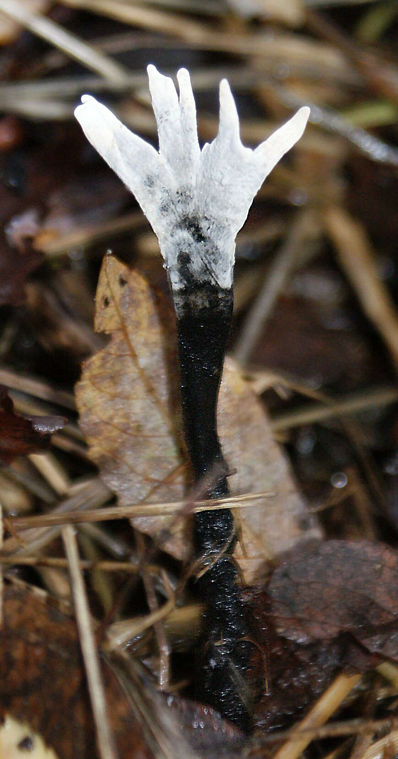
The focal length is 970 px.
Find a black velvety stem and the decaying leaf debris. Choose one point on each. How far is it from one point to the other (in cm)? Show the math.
Black velvety stem: pixel (220, 523), depth ≈ 6.1 cm
Decaying leaf debris: pixel (155, 426), depth ≈ 6.7 cm
Gap in the image plane ≈ 0.7 cm
Depth gap = 6.7 - 6.1 = 0.6 cm
Distance = sqrt(gap in the image plane^2 + depth gap^2) = sqrt(0.7^2 + 0.6^2) = 0.9 cm
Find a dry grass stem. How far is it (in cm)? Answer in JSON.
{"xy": [136, 511], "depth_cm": 6.6}
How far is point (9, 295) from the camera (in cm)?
8.3
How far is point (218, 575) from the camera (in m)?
0.060
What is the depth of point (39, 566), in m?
0.068
